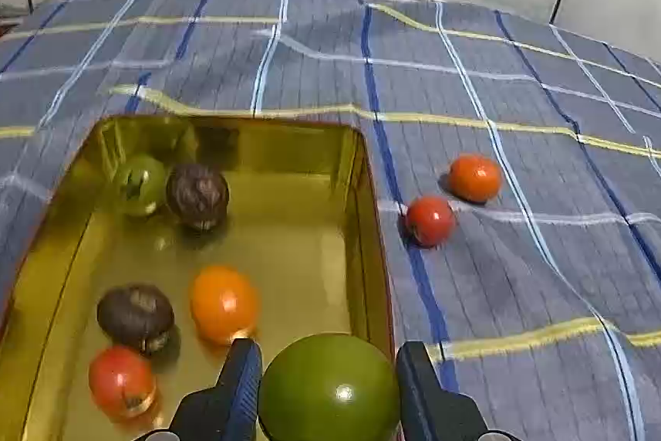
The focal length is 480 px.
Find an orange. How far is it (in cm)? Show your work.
Position in the image: (223, 297)
Edge pixels: (192, 314), (255, 291)
Size in the image = sqrt((255 - 192)^2 + (314 - 291)^2) = 67 px
Actual size: about 3.3 cm
Distance from the camera = focal length * actual size / size in the image = 480 * 3.3 / 67 = 23.6 cm
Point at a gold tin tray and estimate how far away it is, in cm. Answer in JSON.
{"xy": [300, 231], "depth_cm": 29.6}
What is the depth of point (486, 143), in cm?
38.5
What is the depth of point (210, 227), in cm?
29.0
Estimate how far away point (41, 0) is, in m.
1.126
